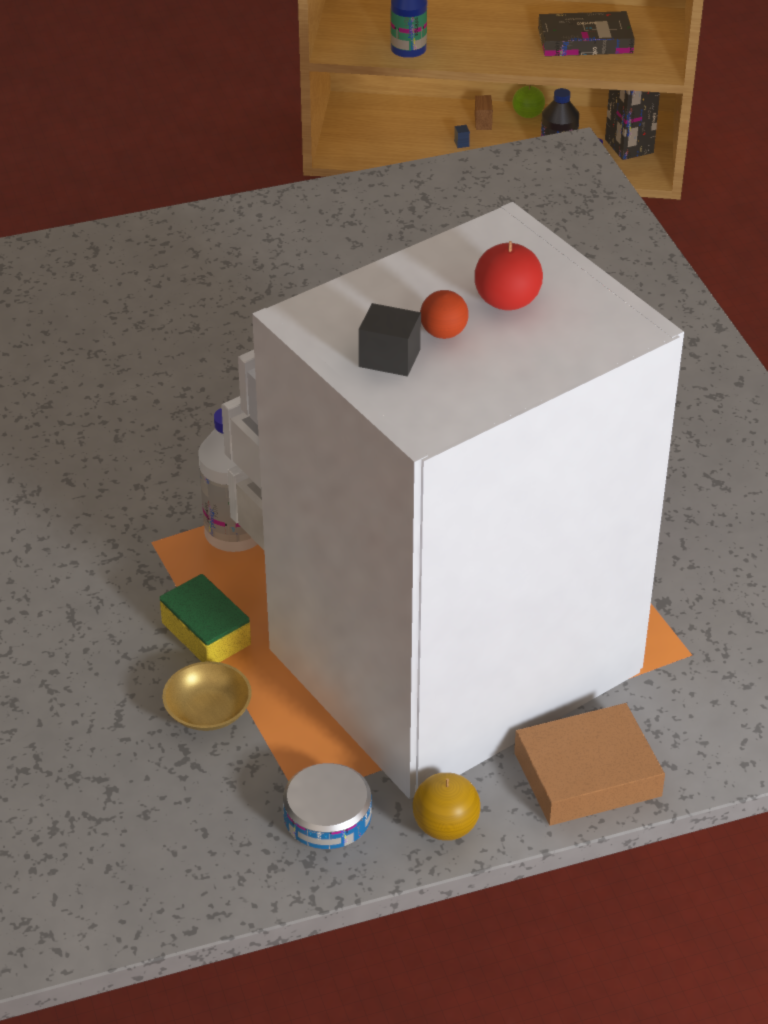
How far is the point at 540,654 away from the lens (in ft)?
6.827

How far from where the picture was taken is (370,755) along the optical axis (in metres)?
2.133

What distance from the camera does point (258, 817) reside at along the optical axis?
6.823 ft

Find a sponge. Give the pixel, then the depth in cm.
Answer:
(205, 620), 221.7 cm

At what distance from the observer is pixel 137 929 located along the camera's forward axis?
1.984 meters

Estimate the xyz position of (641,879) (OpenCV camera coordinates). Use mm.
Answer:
(336, 480, 2795)

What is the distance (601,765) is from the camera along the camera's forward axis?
2.082m

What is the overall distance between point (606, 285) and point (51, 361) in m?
0.868

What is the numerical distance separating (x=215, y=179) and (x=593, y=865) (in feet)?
5.518

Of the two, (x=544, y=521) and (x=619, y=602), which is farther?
(x=619, y=602)

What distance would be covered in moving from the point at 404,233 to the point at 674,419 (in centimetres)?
48.5

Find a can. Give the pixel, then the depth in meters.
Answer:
(327, 806), 2.045 meters

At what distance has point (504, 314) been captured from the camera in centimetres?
193.9

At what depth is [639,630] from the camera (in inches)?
85.40

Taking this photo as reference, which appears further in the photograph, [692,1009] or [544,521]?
[692,1009]

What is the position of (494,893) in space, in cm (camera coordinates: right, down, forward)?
(14.3, 49.5, 277.9)

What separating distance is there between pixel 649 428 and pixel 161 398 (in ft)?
2.511

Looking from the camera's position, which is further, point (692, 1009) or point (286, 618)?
point (692, 1009)

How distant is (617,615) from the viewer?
83.71 inches
